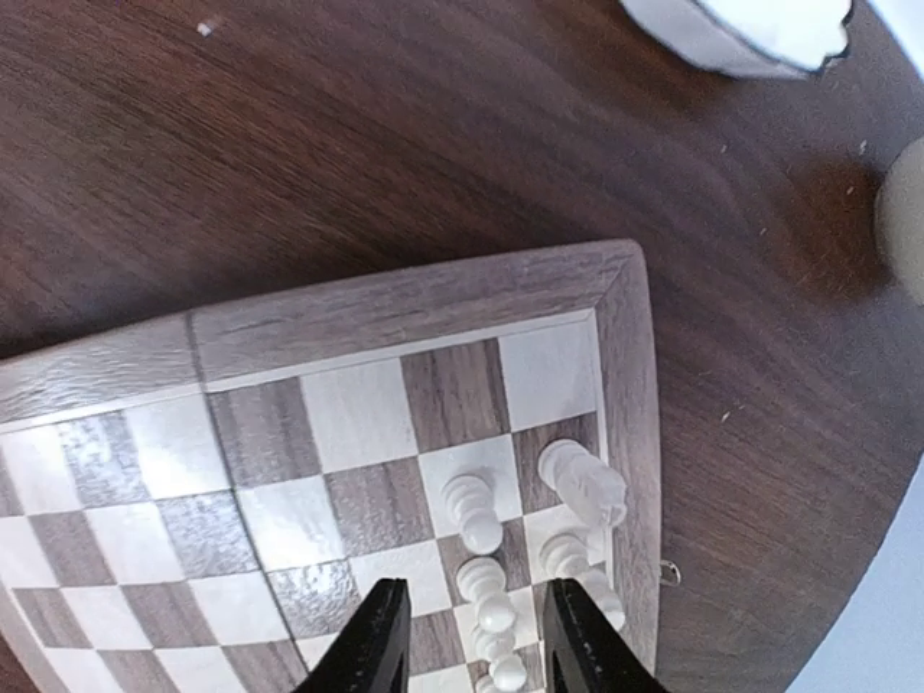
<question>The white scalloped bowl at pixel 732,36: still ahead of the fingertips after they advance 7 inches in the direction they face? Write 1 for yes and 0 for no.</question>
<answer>0</answer>
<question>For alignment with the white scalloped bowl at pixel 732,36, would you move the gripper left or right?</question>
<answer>right</answer>
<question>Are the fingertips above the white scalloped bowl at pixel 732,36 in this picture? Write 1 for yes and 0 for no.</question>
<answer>0</answer>
